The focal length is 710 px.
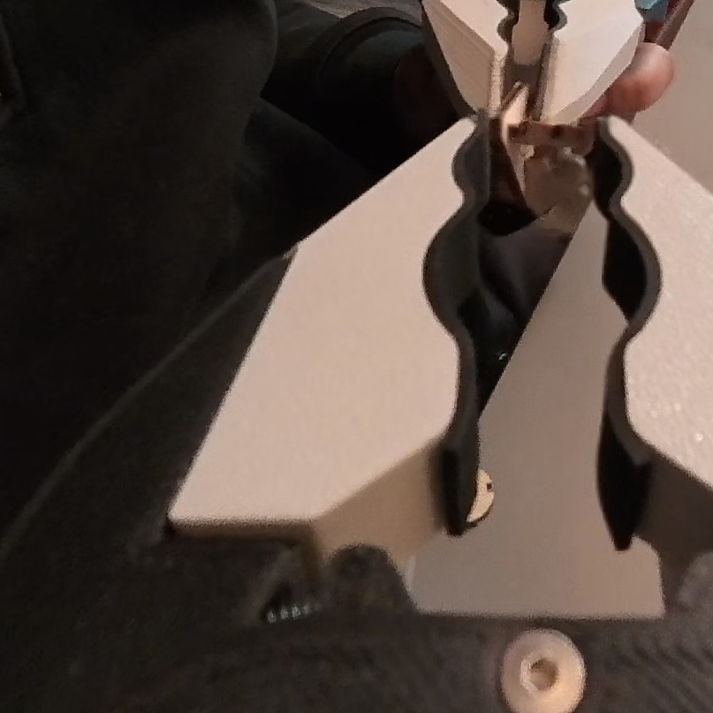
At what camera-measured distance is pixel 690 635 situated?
2.12 inches

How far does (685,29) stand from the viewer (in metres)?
0.38

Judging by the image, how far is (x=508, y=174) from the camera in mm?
149

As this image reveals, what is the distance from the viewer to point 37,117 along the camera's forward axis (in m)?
0.20

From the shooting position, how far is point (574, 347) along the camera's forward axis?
0.25 metres

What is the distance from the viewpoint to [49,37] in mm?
194

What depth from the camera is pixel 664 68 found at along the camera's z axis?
0.708ft

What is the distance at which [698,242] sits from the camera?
0.288 feet

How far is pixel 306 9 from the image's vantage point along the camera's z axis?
369mm
